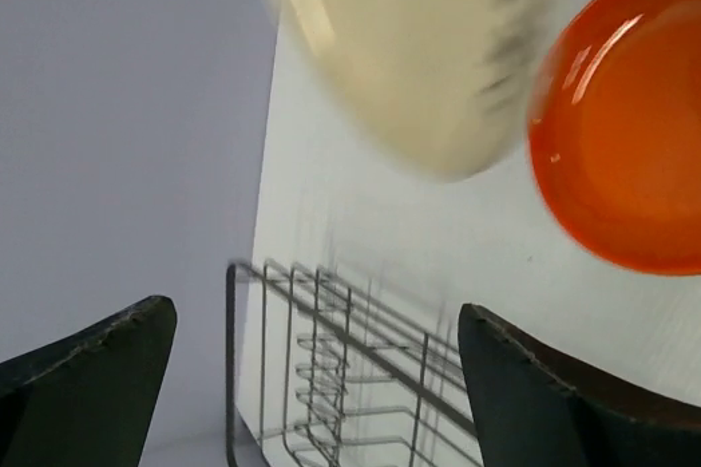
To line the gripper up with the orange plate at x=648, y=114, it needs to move 0.170 m right.
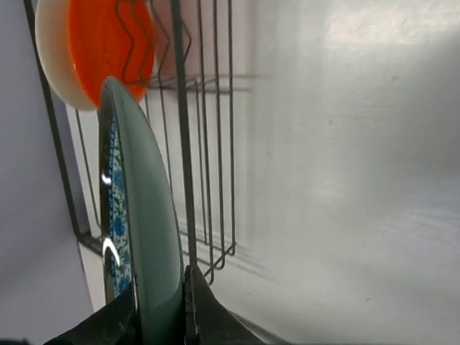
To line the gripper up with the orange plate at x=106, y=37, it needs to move 0.075 m left.
